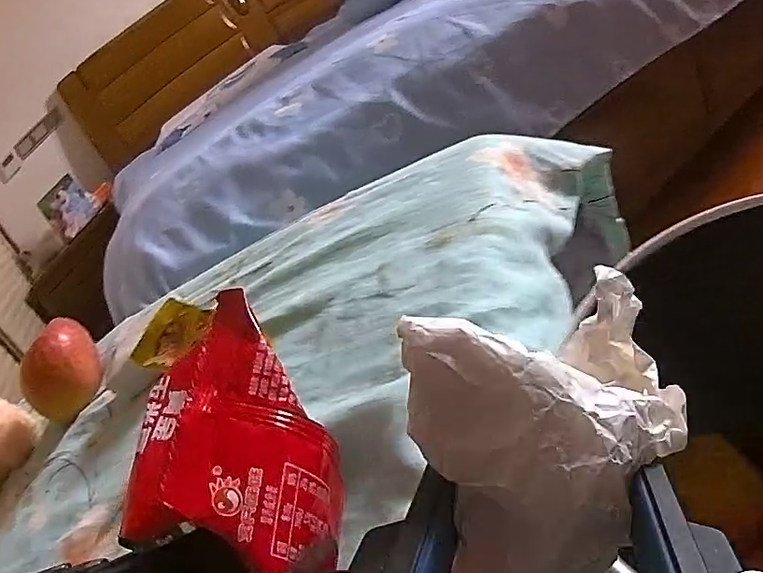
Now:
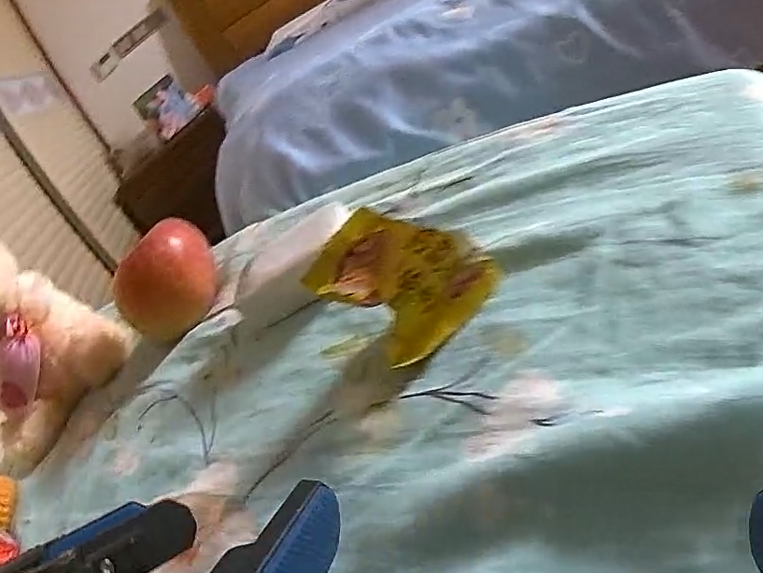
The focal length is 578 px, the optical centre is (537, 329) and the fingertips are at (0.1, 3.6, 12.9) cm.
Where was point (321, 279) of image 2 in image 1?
[145, 356]
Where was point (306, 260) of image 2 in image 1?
[136, 343]
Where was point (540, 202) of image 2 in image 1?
[309, 276]
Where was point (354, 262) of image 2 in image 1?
[166, 340]
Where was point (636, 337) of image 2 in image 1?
[339, 372]
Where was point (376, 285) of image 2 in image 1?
[178, 357]
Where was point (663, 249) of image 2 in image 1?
[368, 303]
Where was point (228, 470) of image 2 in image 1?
[102, 508]
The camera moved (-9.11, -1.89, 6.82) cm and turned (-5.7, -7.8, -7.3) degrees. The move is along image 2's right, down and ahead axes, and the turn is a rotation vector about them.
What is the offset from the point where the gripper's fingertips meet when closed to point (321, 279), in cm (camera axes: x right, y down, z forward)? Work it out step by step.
Match in image 1: (145, 356)
Lens distortion: too large to triangulate
Estimated depth ≈ 23.2 cm
Right of the camera ≈ -9.2 cm
Down from the camera ≈ -2.1 cm
Offset = (right, down, depth) - fingertips = (-9.2, -2.1, 23.2) - (0.1, 3.6, 12.9) = (-9.3, -5.7, 10.3) cm
Would the fingertips close on that exact spot? no
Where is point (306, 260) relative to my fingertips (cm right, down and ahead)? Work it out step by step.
Match in image 1: (136, 343)
Lens distortion: too large to triangulate
Estimated depth ≈ 29.9 cm
Right of the camera ≈ -12.8 cm
Down from the camera ≈ -3.8 cm
Offset = (right, down, depth) - fingertips = (-12.8, -3.8, 29.9) - (0.1, 3.6, 12.9) = (-12.9, -7.4, 17.0) cm
Would the fingertips close on that exact spot? no
